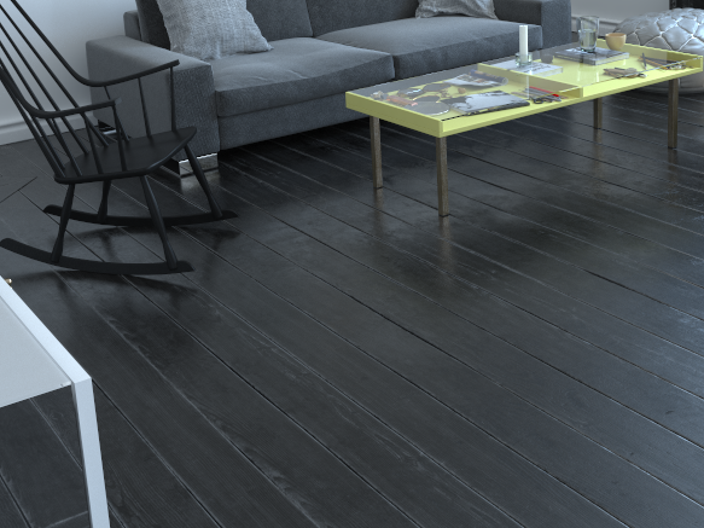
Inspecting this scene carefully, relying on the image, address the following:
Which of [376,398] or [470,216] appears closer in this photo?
[376,398]

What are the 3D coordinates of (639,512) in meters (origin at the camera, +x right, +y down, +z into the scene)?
(0.60, 0.51, 2.39)

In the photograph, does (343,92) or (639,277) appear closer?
(639,277)

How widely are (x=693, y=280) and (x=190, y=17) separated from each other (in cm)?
266

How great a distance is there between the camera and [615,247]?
12.1 feet

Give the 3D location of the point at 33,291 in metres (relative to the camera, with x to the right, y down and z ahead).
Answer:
(-1.07, 0.10, 3.57)

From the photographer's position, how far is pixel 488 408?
2.78 meters

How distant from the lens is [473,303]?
3339 mm

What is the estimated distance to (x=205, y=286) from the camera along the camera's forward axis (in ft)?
11.6

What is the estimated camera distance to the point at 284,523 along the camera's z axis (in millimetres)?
2390

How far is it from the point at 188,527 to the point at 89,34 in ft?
11.8

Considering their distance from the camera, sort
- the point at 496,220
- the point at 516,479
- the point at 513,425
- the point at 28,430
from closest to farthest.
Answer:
the point at 28,430 → the point at 516,479 → the point at 513,425 → the point at 496,220

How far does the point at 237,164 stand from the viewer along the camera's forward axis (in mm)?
4761

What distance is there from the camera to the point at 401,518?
7.85 feet

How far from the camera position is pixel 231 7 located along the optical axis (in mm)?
5033

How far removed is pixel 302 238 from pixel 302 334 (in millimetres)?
758

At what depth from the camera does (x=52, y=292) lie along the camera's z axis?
355cm

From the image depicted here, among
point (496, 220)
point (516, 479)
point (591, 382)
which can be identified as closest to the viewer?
point (516, 479)

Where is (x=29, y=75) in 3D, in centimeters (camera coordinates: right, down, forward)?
(-164, -95, 525)

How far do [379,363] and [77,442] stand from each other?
159cm

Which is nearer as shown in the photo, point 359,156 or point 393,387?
point 393,387

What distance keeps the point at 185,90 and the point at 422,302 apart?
1.70m

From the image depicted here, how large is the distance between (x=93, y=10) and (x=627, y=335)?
3404mm
